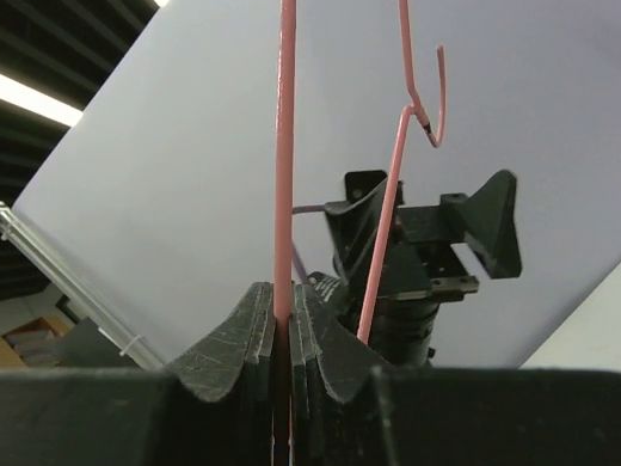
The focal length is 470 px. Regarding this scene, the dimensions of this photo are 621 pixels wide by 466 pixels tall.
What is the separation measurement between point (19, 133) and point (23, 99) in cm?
32.9

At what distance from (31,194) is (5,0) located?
4.974 feet

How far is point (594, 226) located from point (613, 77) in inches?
9.96

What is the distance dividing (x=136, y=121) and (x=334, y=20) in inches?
16.22

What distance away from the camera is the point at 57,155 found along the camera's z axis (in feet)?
2.915

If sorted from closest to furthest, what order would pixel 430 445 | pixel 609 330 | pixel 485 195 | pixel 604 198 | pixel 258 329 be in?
pixel 430 445 → pixel 258 329 → pixel 485 195 → pixel 609 330 → pixel 604 198

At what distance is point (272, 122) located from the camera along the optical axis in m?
0.852

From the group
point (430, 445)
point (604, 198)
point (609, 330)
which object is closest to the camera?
point (430, 445)

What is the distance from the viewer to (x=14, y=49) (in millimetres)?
2124

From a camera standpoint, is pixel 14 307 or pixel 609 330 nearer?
pixel 609 330

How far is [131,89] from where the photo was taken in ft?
2.867

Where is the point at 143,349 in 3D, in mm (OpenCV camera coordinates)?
(-306, 214, 848)

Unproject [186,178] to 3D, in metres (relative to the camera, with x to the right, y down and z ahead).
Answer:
(-0.231, -0.101, 0.865)

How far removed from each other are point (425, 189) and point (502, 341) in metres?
0.292

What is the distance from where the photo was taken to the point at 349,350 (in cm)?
8.8

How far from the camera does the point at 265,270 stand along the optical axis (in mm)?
855

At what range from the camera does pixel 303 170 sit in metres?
0.848

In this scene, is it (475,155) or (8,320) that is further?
(8,320)

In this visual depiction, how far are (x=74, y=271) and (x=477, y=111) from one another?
79.8 centimetres

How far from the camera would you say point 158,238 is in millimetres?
870

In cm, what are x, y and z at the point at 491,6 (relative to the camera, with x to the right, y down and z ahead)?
(31.4, -39.3, 82.4)

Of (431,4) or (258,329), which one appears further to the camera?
(431,4)

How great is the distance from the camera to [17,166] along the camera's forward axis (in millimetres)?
2775
